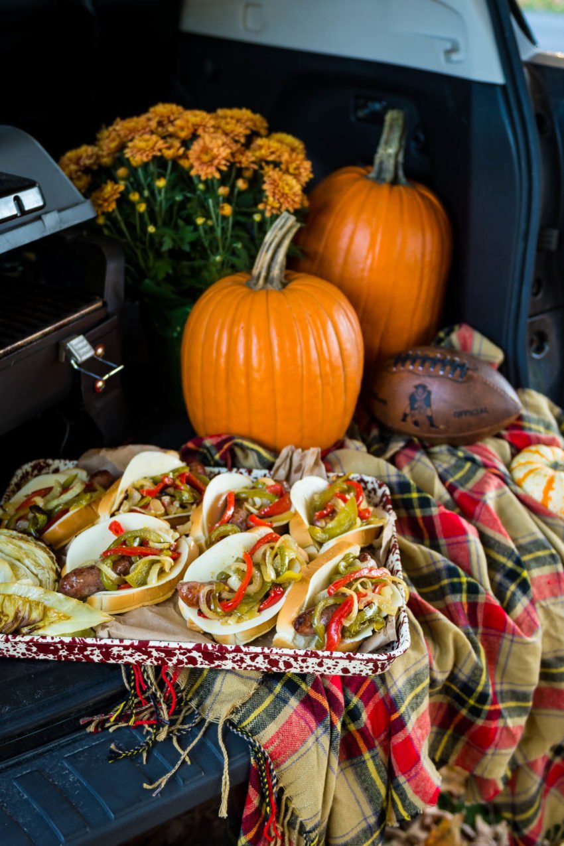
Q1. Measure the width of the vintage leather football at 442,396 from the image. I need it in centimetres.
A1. 14.3 cm.

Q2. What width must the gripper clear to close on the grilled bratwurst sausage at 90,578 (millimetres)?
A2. 33 mm.

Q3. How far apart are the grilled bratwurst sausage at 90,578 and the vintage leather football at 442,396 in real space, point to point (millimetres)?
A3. 661 mm.

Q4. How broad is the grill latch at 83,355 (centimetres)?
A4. 4.3 cm.

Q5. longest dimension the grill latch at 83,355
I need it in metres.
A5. 0.084 m.

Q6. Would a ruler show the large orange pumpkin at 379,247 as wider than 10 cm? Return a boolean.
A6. True

